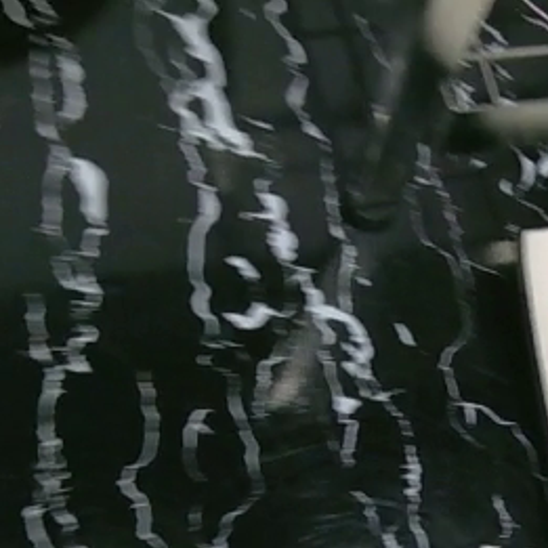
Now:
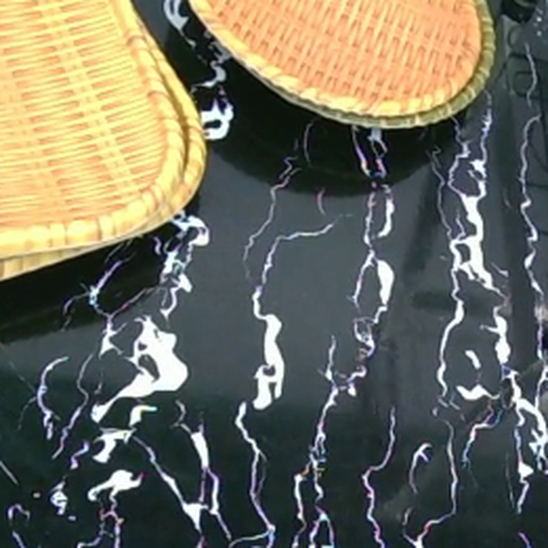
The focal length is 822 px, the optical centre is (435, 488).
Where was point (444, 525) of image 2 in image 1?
[251, 514]
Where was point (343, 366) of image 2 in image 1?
[58, 334]
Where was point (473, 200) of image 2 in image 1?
[194, 22]
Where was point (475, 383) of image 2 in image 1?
[250, 301]
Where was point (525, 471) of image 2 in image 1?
[348, 406]
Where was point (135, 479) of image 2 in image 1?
out of view
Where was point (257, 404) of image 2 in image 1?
out of view
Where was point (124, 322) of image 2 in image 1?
out of view
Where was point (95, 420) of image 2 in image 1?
out of view
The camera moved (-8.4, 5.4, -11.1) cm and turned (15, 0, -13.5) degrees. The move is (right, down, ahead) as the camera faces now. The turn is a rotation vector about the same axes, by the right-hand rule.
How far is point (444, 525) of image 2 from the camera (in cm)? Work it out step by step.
Match in image 1: (251, 514)
Lens distortion: small
With the camera's turn undone = (251, 514) rotated by (-15, 0, 13.5) degrees = (217, 688)
Shift in x = 217 − 444 = -227 px
Pixels from centre = 217 − 435 = -218 px
Depth = (focal length × move right − pixels from centre × move ahead) ÷ shift = (822 × (-8.4) − (-218) × (-11.1)) ÷ (-227) = (-6904.8 − 2419.8) ÷ (-227) = -9324.6 ÷ (-227) = 41.1 cm
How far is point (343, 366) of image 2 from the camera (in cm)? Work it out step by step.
Match in image 1: (58, 334)
Lens distortion: small
With the camera's turn undone = (58, 334) rotated by (-15, 0, 13.5) degrees = (89, 468)
Shift in x = 89 − 343 = -254 px
Pixels from centre = 89 − 435 = -346 px
Depth = (focal length × move right − pixels from centre × move ahead) ÷ shift = (822 × (-8.4) − (-346) × (-11.1)) ÷ (-254) = (-6904.8 − 3840.6) ÷ (-254) = -10745.4 ÷ (-254) = 42.3 cm
